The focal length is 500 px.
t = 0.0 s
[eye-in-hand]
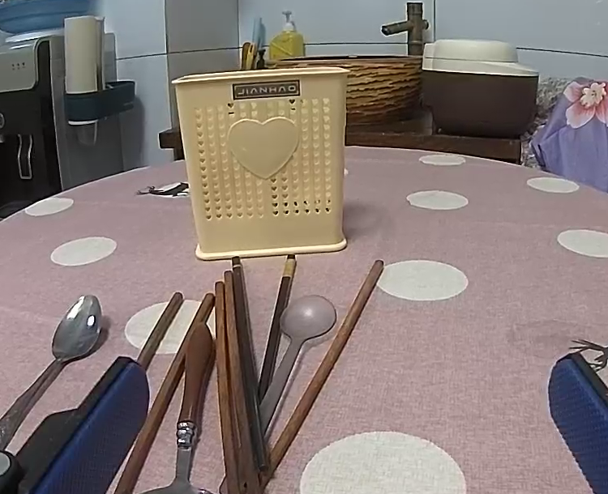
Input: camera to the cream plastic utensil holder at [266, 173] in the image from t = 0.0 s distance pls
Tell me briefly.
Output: 40.8 centimetres or so.
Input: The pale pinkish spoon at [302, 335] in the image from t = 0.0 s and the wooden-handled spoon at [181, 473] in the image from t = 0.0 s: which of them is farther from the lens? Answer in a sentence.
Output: The farther one is the pale pinkish spoon.
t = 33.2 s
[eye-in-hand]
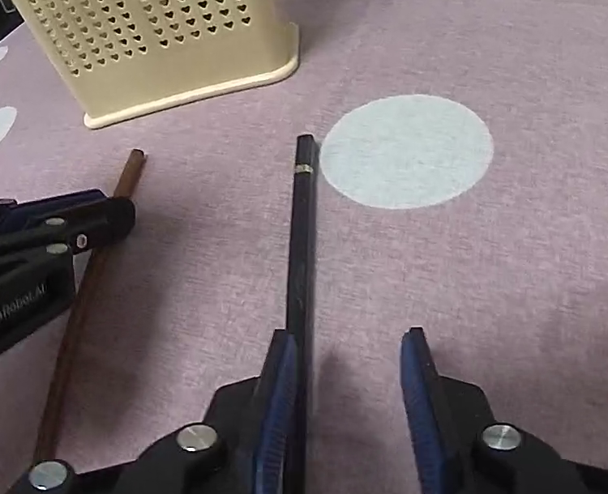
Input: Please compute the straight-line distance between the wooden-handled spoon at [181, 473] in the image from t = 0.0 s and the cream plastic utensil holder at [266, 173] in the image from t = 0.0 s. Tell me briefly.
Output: Looks like 25.9 centimetres.
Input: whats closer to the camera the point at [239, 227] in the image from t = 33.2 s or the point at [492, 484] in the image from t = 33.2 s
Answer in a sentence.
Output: The point at [492, 484] in the image from t = 33.2 s is nearer.
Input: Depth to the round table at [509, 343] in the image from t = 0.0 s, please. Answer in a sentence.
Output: It's roughly 28.9 centimetres from the lens.
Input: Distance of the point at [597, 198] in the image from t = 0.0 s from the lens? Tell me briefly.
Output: Depth: 54.3 centimetres.
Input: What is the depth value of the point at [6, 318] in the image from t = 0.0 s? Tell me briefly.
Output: Close to 34.2 centimetres.
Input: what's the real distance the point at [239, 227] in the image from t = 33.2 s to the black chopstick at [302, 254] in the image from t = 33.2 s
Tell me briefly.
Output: Approximately 3.3 centimetres.
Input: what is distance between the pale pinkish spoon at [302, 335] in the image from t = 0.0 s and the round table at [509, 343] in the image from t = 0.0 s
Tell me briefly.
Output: approx 13.0 centimetres
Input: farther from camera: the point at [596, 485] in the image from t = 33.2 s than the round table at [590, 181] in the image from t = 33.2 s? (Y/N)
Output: N
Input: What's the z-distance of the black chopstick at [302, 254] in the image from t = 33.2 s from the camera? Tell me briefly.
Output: Close to 17.5 centimetres.
